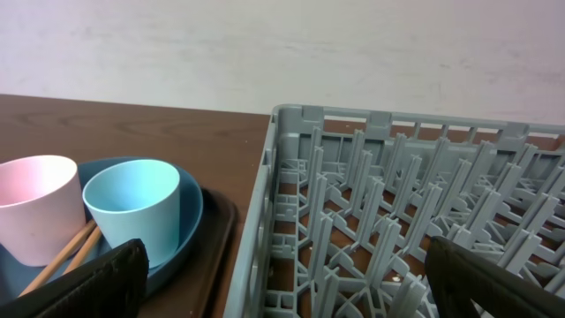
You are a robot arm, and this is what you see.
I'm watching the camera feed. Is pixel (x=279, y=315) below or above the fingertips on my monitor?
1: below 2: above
1: below
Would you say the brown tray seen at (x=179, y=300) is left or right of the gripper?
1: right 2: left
2: left
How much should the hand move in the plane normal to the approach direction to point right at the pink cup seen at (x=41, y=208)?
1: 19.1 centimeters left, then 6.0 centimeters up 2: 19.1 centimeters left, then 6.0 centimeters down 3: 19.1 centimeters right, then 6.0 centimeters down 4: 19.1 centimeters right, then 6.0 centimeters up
2: 19.1 centimeters left, then 6.0 centimeters down
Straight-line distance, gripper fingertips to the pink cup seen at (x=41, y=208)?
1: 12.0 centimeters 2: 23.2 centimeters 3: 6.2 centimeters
2: 23.2 centimeters
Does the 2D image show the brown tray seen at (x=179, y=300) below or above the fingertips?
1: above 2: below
2: below
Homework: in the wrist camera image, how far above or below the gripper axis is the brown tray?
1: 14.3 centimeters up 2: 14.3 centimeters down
2: 14.3 centimeters down
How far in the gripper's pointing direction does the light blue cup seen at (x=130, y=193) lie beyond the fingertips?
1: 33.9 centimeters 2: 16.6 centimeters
2: 16.6 centimeters
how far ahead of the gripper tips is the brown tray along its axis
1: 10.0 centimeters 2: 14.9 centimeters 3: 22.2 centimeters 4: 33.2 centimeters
1: 10.0 centimeters
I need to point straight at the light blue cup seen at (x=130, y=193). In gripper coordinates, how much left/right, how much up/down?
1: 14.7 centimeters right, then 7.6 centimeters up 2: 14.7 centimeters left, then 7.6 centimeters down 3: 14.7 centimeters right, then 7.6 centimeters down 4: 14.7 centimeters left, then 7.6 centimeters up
2: 14.7 centimeters left, then 7.6 centimeters down
